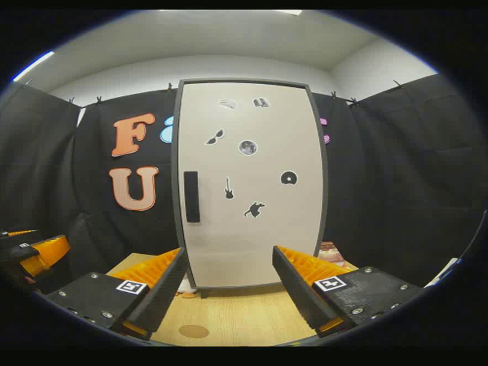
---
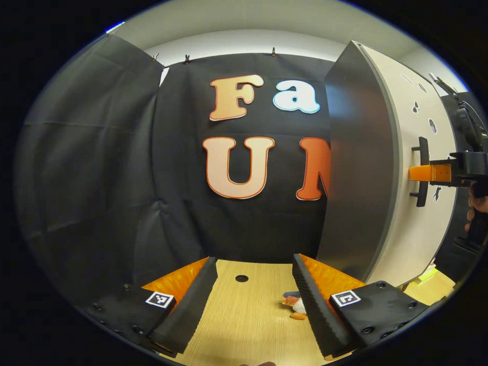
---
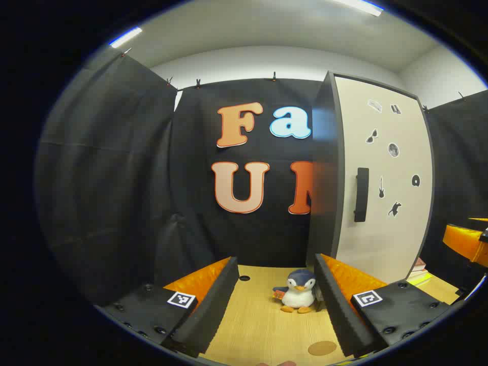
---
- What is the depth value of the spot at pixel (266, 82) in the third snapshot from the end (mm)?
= 397
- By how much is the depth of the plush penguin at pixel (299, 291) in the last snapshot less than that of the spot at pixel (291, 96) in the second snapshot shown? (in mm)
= 269
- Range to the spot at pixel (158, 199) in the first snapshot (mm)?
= 813
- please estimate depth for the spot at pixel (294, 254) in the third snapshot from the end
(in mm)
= 124
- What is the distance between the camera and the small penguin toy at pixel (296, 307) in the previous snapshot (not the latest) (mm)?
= 357
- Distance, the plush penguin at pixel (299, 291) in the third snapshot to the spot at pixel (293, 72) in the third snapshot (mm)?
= 1454
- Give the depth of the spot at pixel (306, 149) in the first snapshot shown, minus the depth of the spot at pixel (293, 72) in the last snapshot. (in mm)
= -501
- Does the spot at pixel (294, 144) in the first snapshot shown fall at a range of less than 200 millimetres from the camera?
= nope
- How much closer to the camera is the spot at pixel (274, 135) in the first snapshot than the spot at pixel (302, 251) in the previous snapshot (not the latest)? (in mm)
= 350
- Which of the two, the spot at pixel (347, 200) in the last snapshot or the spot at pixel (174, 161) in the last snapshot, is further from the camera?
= spot at pixel (174, 161) in the last snapshot
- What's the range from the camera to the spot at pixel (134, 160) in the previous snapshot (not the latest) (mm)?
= 633
